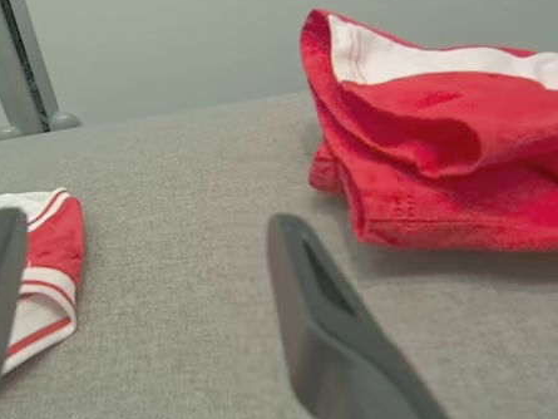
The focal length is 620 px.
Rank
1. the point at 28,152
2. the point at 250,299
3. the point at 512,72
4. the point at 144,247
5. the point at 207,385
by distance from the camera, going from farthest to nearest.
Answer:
the point at 28,152 > the point at 512,72 > the point at 144,247 > the point at 250,299 > the point at 207,385

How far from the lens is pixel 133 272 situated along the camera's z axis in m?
0.274

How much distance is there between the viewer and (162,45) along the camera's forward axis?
0.710 m

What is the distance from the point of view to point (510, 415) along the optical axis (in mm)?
212

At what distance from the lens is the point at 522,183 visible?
25.7cm

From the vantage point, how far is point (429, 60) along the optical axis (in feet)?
1.073

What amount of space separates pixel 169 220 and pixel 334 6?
474 mm

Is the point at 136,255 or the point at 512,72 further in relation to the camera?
the point at 512,72

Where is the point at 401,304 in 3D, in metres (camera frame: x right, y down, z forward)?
(0.045, 0.036, 0.251)

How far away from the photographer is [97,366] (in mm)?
230

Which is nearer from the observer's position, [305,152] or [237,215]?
[237,215]

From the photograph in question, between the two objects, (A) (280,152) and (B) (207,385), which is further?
(A) (280,152)

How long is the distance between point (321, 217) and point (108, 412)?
5.29 inches

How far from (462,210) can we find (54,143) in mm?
283

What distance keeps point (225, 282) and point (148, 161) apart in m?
0.130

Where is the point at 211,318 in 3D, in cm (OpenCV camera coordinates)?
(-2.7, 4.3, 24.9)

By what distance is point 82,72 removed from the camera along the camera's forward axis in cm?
71.8

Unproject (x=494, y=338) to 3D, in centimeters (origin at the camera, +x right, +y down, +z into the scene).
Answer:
(7.4, 4.5, 23.6)

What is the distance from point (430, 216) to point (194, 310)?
0.097m

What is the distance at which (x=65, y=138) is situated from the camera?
0.420 metres

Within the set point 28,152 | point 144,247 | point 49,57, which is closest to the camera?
point 144,247

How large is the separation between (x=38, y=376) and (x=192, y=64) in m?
0.553

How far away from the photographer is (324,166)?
11.24 inches
